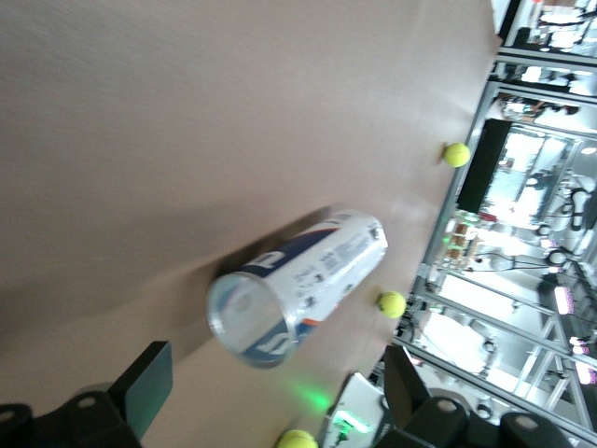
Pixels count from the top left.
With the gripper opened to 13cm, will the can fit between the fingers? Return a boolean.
true

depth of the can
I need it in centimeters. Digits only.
26.1

